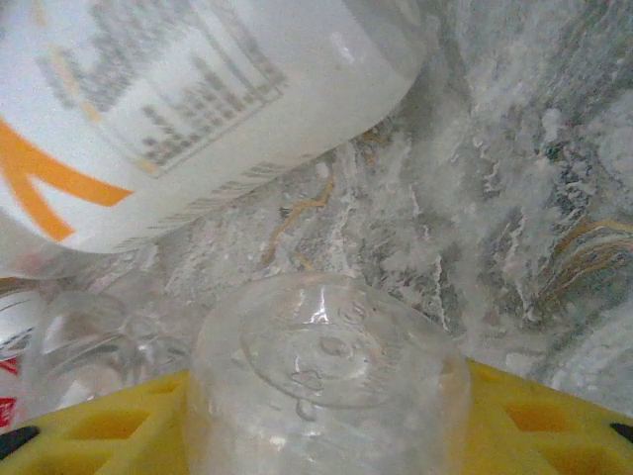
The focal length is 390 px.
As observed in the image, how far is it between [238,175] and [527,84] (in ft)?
0.239

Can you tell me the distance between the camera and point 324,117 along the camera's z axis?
7.0cm

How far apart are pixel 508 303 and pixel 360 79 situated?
7.6 cm

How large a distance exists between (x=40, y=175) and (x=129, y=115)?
3.4 centimetres

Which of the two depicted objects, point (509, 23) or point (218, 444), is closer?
point (218, 444)

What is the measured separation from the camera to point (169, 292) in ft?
0.557

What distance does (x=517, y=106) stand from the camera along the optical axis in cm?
9.5

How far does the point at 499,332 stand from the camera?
0.108m

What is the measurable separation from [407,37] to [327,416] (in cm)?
6.9

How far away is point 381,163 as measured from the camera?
11.4 centimetres

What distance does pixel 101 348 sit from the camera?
0.124 m

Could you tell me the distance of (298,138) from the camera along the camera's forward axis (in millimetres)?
74

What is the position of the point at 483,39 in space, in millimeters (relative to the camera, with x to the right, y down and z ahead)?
(41, -50, 96)

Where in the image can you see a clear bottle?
(326, 376)

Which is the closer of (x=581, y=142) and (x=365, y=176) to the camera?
(x=581, y=142)

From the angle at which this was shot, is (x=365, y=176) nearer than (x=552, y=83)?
No

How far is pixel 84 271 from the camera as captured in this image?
19.8cm

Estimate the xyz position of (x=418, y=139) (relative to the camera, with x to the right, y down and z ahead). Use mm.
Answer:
(28, -28, 108)
